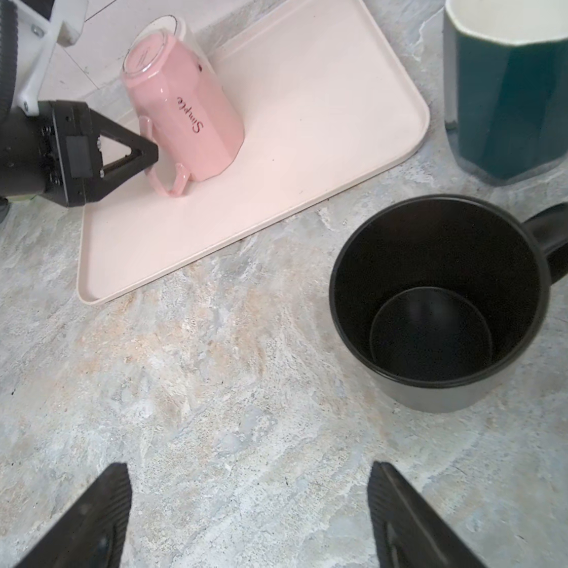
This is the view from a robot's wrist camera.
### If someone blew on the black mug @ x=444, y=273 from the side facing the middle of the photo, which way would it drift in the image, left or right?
right

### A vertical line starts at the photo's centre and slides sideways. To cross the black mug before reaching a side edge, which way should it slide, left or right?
right

